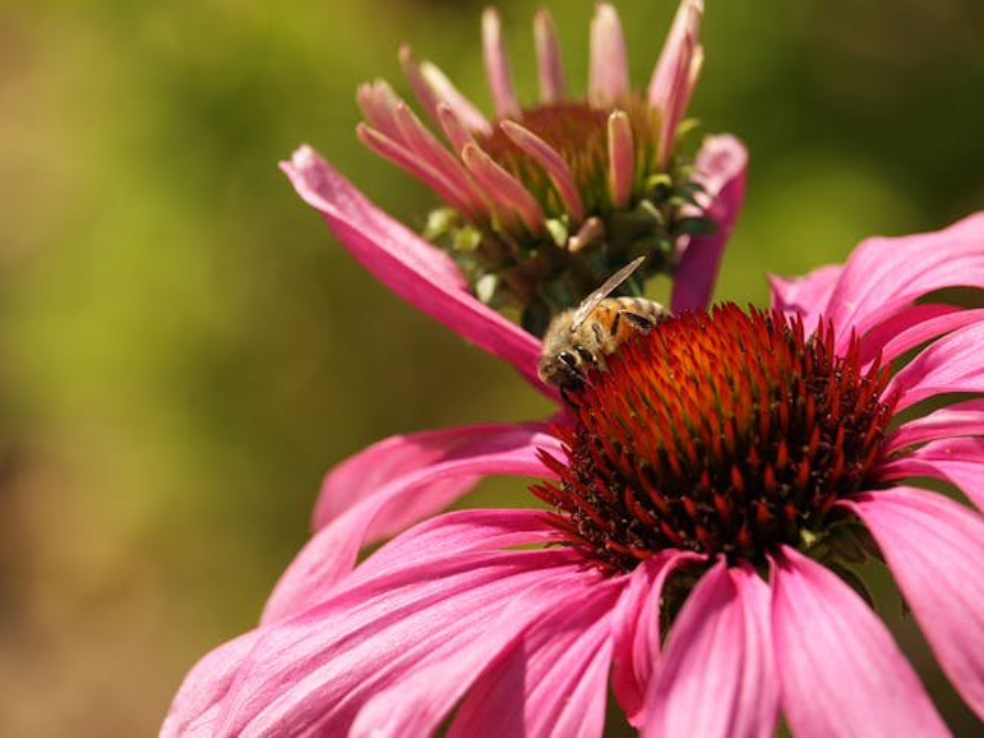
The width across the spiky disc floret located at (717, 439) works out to 1.2 in.
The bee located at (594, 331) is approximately 0.2 in in width.
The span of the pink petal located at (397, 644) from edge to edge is 0.5 in.
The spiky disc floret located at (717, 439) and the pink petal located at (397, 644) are 1.3 in apart.
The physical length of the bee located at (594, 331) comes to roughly 0.6 in.
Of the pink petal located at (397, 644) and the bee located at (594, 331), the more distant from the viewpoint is the bee.
